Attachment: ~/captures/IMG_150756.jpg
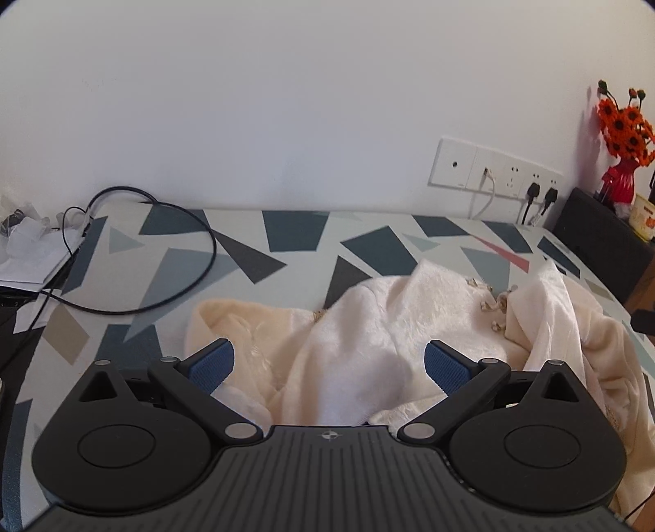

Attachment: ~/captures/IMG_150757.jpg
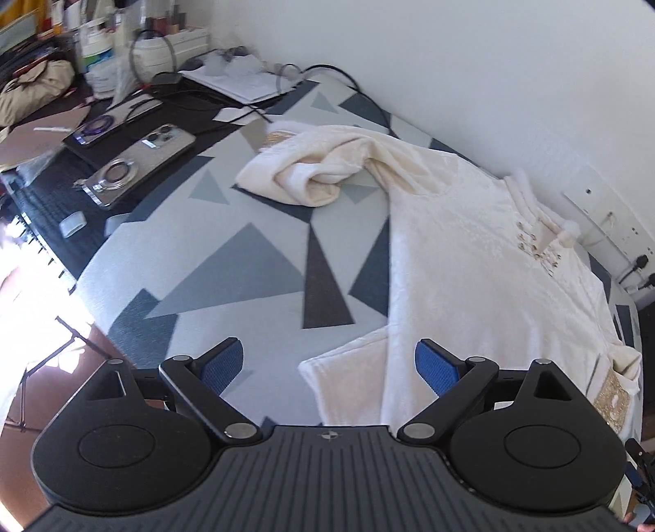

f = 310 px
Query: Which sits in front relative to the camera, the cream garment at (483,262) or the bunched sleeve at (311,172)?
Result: The bunched sleeve is nearer the lens.
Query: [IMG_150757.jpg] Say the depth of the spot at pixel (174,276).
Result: I'd say 28.4 centimetres.
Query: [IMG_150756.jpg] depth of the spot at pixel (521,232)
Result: I'd estimate 60.7 centimetres.
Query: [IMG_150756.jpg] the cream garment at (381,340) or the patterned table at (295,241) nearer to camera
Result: That's the cream garment.
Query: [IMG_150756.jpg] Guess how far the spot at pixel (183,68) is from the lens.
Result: I'd estimate 33.7 centimetres.
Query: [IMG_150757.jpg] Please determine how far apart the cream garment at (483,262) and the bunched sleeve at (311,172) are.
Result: Approximately 25.4 centimetres.
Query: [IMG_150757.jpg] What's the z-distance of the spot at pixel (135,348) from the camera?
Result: Depth: 24.2 centimetres.
